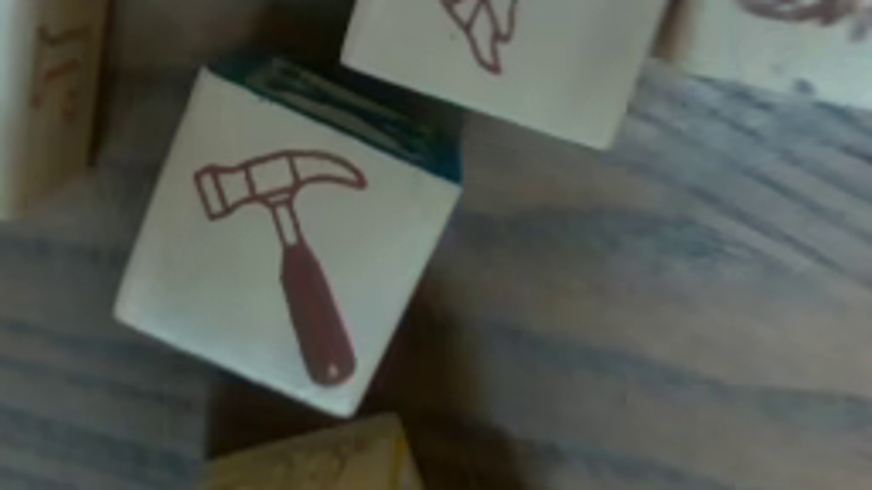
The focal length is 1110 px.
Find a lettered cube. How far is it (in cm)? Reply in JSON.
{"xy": [308, 192], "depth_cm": 11.9}
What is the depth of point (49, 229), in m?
0.15
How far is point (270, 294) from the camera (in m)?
0.12
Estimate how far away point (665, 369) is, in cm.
15.6
